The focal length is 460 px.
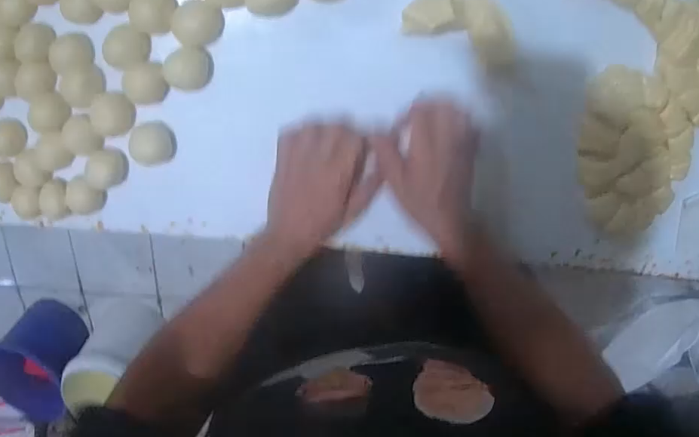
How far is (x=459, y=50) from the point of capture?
43.5 centimetres

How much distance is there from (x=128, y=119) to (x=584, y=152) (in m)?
0.505

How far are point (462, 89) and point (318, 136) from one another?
15.4cm

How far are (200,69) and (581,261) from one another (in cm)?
51.2

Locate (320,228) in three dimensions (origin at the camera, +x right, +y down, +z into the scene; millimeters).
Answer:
(-28, 9, 448)

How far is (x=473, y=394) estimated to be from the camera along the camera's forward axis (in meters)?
0.300

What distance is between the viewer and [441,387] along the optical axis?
0.312 meters

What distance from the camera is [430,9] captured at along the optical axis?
1.321 feet

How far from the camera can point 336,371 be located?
1.158ft

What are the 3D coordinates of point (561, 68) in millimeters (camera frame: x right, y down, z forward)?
(227, -168, 447)

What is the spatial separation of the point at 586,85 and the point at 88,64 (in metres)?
0.530

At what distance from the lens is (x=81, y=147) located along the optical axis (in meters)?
0.451

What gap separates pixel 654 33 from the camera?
415mm

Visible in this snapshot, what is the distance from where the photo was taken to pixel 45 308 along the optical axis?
142.8 centimetres

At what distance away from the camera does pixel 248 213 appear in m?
0.497

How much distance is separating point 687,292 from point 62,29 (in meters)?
1.228

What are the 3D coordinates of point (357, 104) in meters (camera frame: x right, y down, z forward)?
(0.008, -0.113, 0.450)

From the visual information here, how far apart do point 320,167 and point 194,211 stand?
164 millimetres
